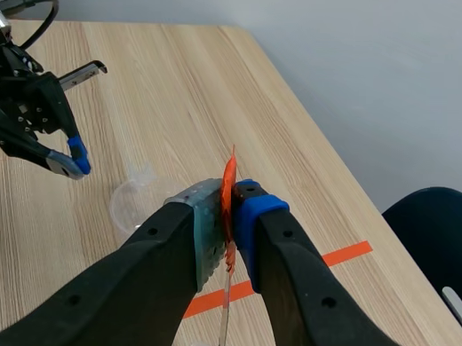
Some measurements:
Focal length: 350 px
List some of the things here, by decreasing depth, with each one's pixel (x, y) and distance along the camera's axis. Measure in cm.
- clear plastic cup: [138, 198], 45.7 cm
- orange tape strip: [202, 303], 44.4 cm

